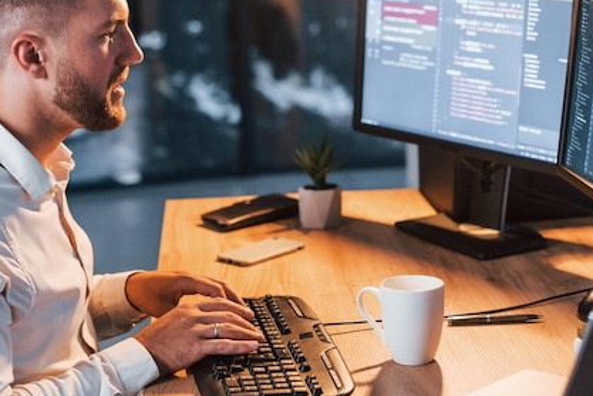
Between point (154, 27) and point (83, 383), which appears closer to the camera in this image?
point (83, 383)

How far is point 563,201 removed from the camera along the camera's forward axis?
229 centimetres

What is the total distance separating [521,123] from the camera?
2.05 metres

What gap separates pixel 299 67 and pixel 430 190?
353cm

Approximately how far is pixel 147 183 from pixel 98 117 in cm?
414

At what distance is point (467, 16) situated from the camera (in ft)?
6.90

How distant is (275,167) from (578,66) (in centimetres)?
407

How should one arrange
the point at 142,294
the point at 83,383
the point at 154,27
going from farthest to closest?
the point at 154,27, the point at 142,294, the point at 83,383

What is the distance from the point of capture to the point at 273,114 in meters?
5.93

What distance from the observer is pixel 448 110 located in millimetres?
2189

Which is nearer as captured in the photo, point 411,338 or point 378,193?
point 411,338

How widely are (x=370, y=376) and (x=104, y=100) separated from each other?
0.55 m

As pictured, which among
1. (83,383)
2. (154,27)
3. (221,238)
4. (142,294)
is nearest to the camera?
(83,383)

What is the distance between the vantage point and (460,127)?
85.6 inches

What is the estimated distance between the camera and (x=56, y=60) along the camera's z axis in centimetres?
160

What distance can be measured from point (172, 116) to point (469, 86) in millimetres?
3848

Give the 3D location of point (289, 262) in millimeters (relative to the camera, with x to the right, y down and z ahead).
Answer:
(-13, 116, 2066)

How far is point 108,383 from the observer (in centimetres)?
149

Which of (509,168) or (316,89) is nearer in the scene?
(509,168)

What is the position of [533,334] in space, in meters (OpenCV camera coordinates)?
(0.34, 0.20, 1.67)

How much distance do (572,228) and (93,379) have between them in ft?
3.58

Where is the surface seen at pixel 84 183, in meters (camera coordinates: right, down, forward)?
(-1.06, -0.07, 5.70)

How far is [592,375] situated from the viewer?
1.10 metres
